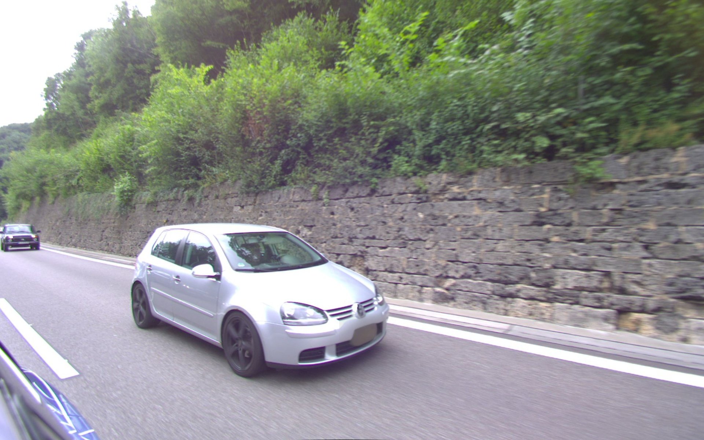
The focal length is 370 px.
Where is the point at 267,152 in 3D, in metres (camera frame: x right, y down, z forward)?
(-2.17, -1.76, 9.97)

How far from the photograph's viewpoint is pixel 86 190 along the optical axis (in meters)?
24.8

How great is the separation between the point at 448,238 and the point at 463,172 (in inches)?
46.2

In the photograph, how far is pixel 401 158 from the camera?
7217 mm

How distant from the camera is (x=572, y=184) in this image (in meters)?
5.21

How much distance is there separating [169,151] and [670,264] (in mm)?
14595

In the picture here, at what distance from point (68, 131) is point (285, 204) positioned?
225ft

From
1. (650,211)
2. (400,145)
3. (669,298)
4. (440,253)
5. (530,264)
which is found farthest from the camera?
(400,145)

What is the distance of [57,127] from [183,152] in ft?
187

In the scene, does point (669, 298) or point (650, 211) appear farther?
point (650, 211)

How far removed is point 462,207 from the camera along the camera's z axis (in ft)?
20.3

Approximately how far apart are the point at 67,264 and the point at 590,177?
57.4 ft

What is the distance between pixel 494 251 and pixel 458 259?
0.59 meters

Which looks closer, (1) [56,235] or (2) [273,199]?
(2) [273,199]

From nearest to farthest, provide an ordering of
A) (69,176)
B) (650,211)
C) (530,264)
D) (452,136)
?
(650,211) → (530,264) → (452,136) → (69,176)

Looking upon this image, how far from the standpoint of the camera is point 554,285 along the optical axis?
198 inches

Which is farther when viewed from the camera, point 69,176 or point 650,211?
point 69,176

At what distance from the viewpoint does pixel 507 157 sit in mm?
5761

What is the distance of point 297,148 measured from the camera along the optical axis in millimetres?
9337

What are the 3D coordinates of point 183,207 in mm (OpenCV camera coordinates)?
(-5745, -396, 12886)

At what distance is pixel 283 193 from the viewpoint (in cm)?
939

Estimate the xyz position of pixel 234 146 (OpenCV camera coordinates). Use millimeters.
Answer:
(-3524, -2195, 11455)

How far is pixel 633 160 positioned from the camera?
476 cm
